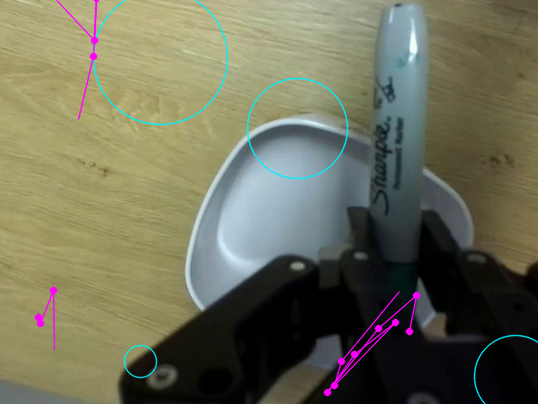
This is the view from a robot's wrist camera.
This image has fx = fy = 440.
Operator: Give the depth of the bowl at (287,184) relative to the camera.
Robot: 35.0 cm
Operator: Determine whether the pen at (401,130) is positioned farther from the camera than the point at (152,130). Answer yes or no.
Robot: no
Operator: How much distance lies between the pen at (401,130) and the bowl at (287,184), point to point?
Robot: 20.9 cm
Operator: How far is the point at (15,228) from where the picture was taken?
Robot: 40.4 cm
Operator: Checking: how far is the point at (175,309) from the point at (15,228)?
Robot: 15.5 cm
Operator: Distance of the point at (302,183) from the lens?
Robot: 34.9 cm
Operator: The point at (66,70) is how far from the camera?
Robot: 33.8 cm
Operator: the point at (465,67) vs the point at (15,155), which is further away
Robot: the point at (15,155)
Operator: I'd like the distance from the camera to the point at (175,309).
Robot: 42.1 cm
